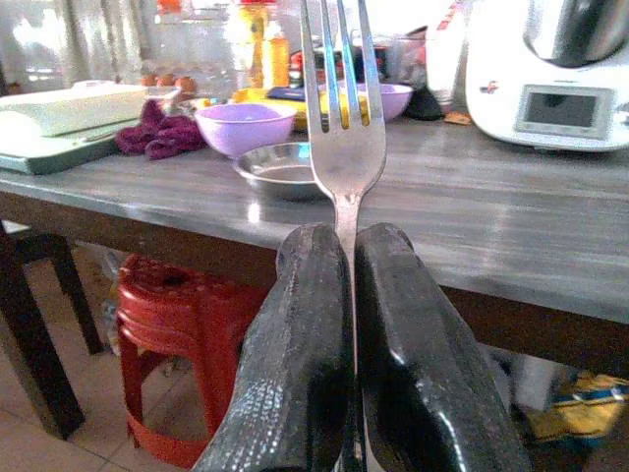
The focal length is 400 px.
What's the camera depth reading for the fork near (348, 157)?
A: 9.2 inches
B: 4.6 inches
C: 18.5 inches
B
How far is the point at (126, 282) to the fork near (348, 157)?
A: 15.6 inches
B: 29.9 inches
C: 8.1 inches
B
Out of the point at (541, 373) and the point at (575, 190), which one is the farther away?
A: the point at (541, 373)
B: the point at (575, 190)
A
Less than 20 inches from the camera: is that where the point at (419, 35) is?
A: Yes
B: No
B
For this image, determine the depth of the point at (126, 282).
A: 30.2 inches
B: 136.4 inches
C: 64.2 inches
A
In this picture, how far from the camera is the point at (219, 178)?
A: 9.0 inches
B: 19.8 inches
B
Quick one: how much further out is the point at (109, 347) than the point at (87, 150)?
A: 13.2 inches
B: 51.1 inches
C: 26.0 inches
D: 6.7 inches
C
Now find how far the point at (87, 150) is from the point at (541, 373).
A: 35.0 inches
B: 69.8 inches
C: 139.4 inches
A
